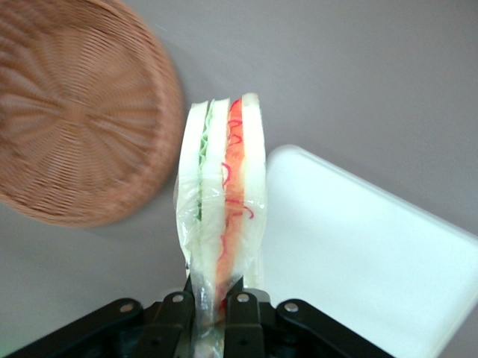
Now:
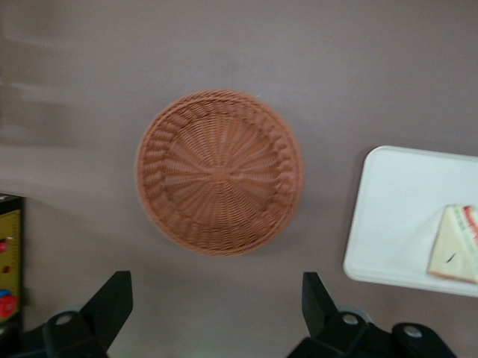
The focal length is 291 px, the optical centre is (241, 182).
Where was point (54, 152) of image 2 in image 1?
out of view
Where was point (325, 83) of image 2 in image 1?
[251, 45]
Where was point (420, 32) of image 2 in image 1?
[385, 24]
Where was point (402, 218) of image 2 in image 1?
[293, 248]
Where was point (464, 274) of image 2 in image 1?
hidden
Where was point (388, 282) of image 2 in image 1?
hidden
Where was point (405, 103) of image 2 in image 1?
[341, 107]
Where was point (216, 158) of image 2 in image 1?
[79, 90]
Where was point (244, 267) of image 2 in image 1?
[83, 246]
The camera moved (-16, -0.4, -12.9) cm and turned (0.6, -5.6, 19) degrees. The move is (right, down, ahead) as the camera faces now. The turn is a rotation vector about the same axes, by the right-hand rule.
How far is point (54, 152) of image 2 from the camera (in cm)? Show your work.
Match in image 1: out of view, so can't triangulate
Estimated depth ≈ 56.9 cm
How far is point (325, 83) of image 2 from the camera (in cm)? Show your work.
Match in image 1: (251, 45)
Lens distortion: small
Without the rotation = (251, 45) rotated by (-0.6, 5.6, -19) degrees = (234, 48)
Shift in x = 234 − 325 = -91 px
Pixels from centre = 234 − 241 = -7 px
Depth = (focal length × move right − pixels from centre × move ahead) / shift = (291 × (-16) − (-7) × (-12.9)) / (-91) = (-4656 − 90.3) / (-91) = -4746.3 / (-91) = 52.2 cm
